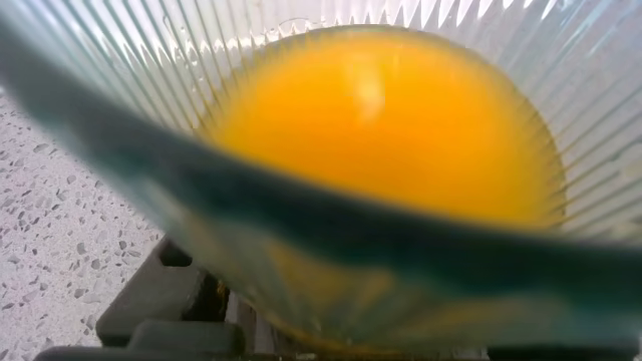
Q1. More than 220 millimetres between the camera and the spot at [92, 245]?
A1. No.

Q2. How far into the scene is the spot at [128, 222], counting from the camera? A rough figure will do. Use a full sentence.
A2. The spot at [128, 222] lies at roughly 124 millimetres from the camera.

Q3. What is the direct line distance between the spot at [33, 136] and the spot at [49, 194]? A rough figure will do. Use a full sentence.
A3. Taking depth into account, the spot at [33, 136] and the spot at [49, 194] are 36 millimetres apart.

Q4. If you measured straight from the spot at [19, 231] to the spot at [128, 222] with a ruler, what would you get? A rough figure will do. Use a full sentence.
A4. The 3D distance between the spot at [19, 231] and the spot at [128, 222] comes to 39 millimetres.

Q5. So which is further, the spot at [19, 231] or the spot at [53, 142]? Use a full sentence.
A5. Of the spot at [19, 231] and the spot at [53, 142], the more remote from the camera is the spot at [53, 142].

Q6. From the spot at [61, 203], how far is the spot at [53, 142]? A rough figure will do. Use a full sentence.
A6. Measured point to point, the spot at [61, 203] and the spot at [53, 142] are 34 millimetres apart.

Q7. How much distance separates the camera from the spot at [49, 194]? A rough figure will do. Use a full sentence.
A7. Along the camera's viewing axis, the spot at [49, 194] is 129 millimetres out.

